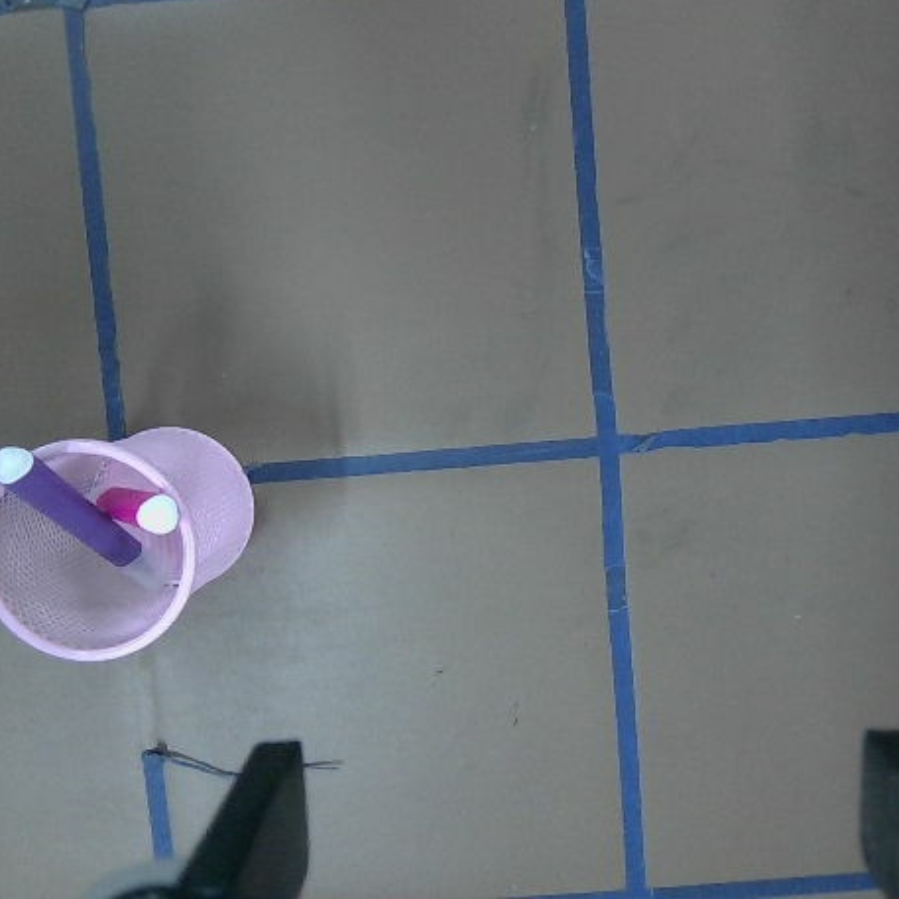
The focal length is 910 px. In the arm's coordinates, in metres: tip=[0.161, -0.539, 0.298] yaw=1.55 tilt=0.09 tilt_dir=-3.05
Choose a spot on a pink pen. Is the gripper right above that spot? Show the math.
Pink pen: at (148, 510)
Where the gripper would land: (542, 528)
Gap right in the picture ≈ -0.156 m
Gap up in the picture ≈ 0.024 m
Picture right, in the arm's axes = (cos(yaw), sin(yaw)) = (cos(1.55), sin(1.55)) = (0.021, 1.000)
Picture up, in the arm's axes = (-sin(yaw), cos(yaw)) = (-1.000, 0.021)
Move = gap right × picture right + gap up × picture up = -0.156 × (0.021, 1.000) + 0.024 × (-1.000, 0.021) = (-0.027, -0.155) m
Goal = tip + move = (0.161, -0.539) + (-0.027, -0.155) = (0.134, -0.694) m
Distance to move = √((-0.027)² + (-0.155)²) = 0.157 m
Lined up (within 0.02 m)? 0.157 ≥ 0.02, so no
